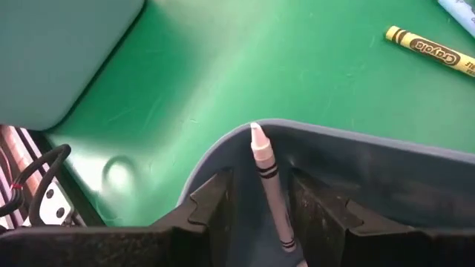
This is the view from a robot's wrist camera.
**Question:** For the fingertips to meet the pale crayon at (265, 174), what sideways, vertical and forward/back shift is required?
**Answer:** 0.1 centimeters right, 0.5 centimeters up, 0.7 centimeters back.

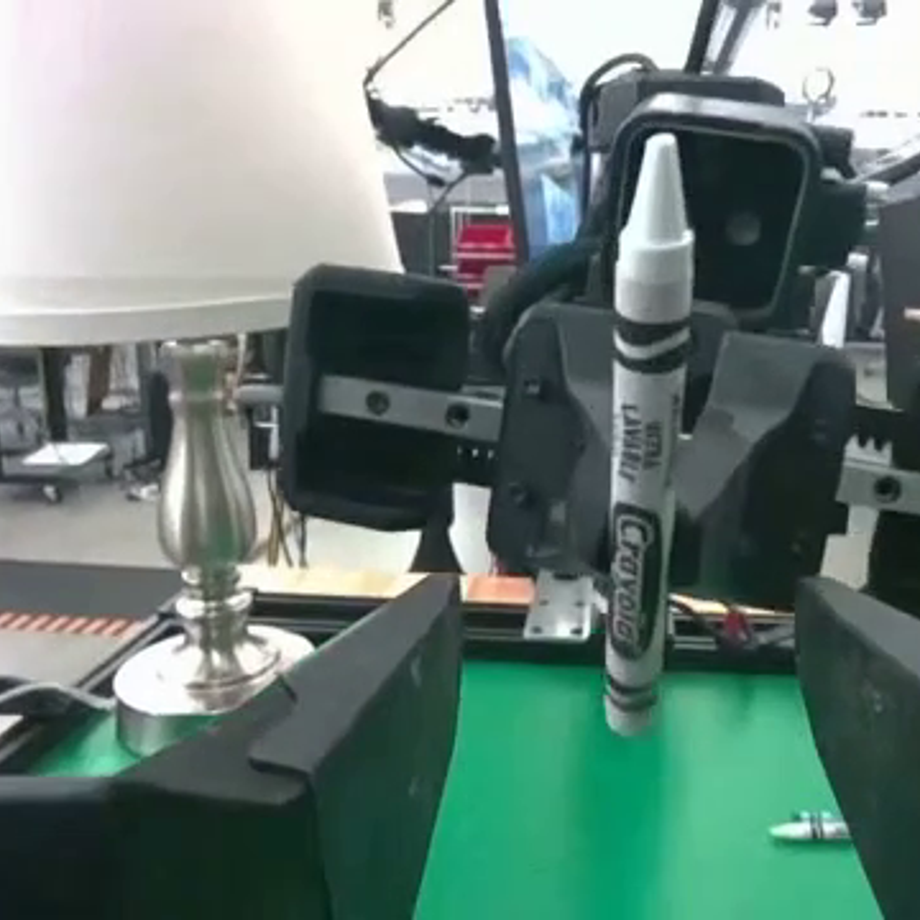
**Question:** For the fingertips to meet the silvery-white crayon, what sideways, vertical and forward/back shift is required?
A. 0.1 centimeters right, 2.1 centimeters up, 1.0 centimeters forward
B. 0.1 centimeters right, 2.1 centimeters down, 1.0 centimeters forward
**Answer:** A.

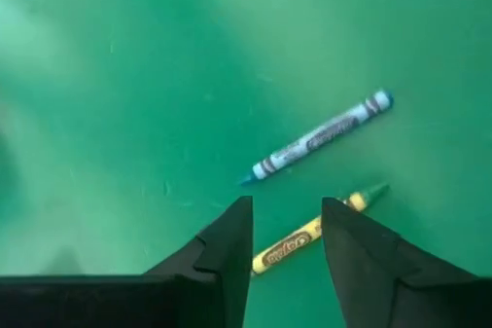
**Question:** For the fingertips to meet the blue crayon at (320, 135), what sideways, vertical and forward/back shift is required?
A. 2.1 centimeters left, 0.9 centimeters up, 6.2 centimeters forward
B. 2.1 centimeters right, 0.9 centimeters up, 6.2 centimeters forward
**Answer:** B.

